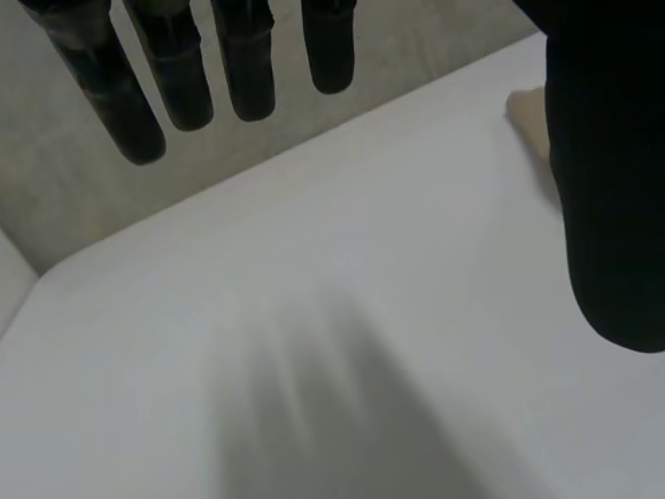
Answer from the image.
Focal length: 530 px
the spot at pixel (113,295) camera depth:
19.6 in
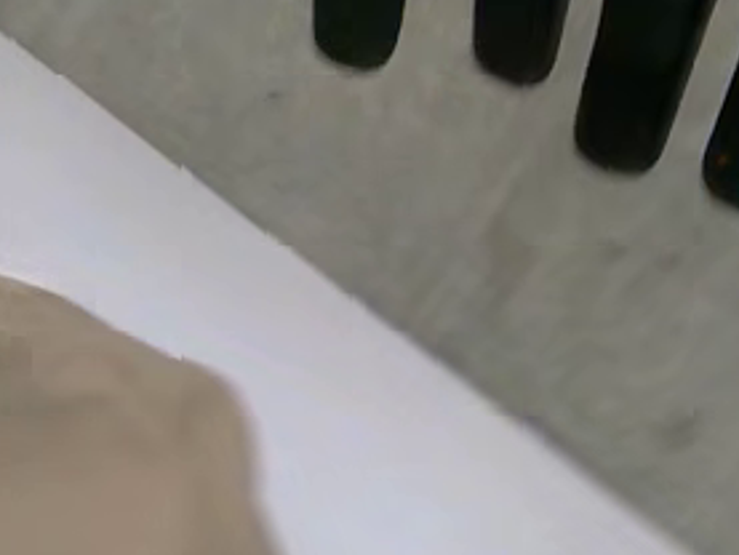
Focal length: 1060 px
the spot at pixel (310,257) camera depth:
34.9 in
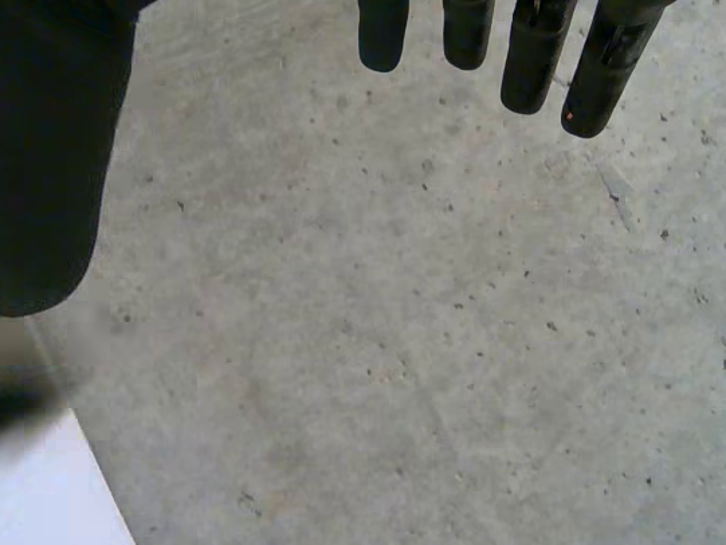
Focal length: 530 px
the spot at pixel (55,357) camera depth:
19.4 in
